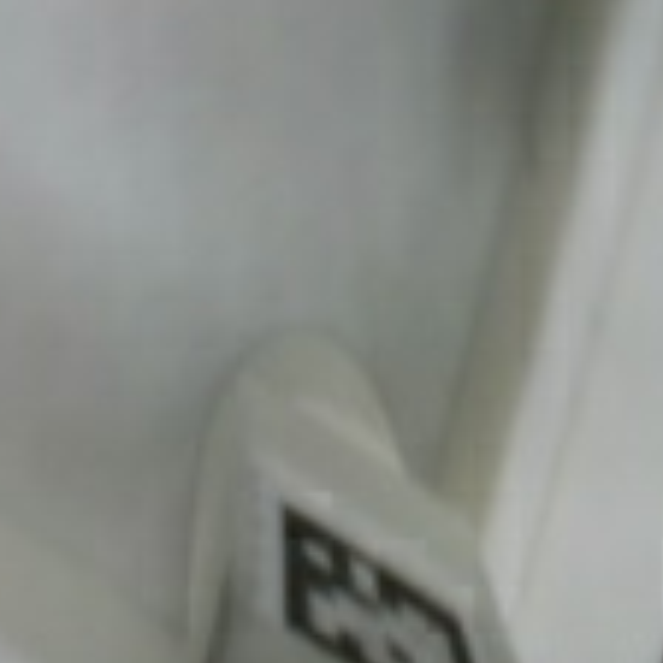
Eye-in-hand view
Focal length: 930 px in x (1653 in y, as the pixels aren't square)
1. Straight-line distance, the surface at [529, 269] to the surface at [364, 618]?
Straight line: 2.1 in.
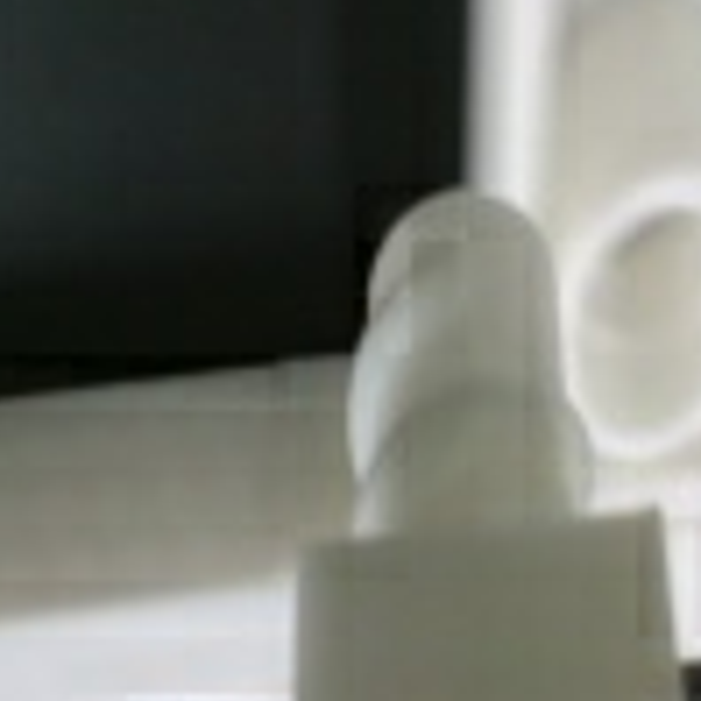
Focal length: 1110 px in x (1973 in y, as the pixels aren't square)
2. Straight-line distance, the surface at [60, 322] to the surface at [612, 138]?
Straight line: 3.8 in.
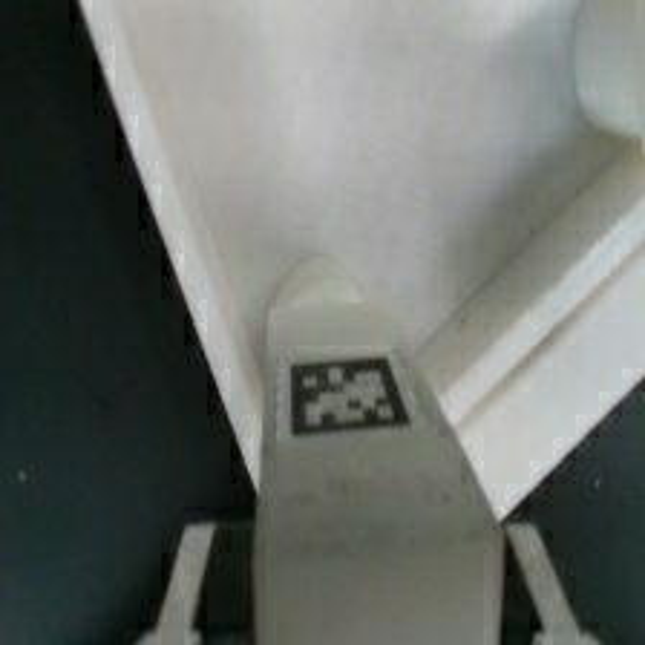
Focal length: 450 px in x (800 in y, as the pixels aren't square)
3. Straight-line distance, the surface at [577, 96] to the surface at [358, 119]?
Straight line: 2.9 in.
